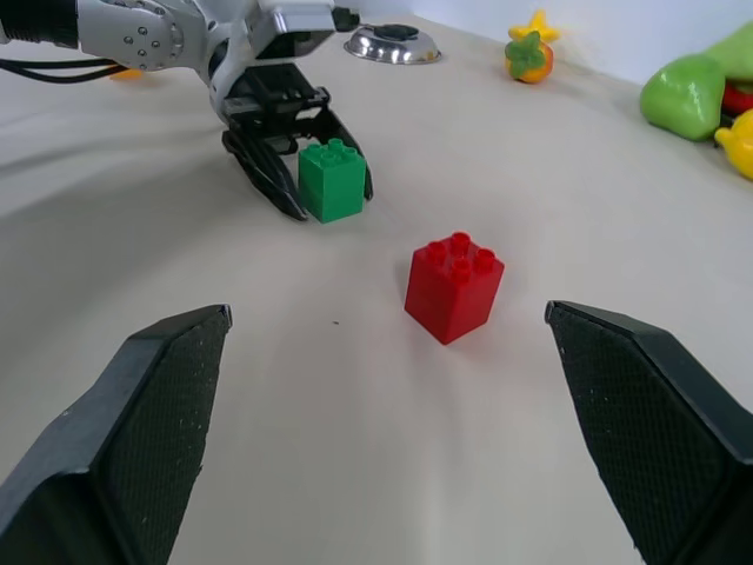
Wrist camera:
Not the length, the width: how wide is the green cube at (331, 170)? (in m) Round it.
around 0.04 m
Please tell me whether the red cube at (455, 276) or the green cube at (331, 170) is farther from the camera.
the green cube
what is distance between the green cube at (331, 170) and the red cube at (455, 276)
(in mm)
around 115 mm
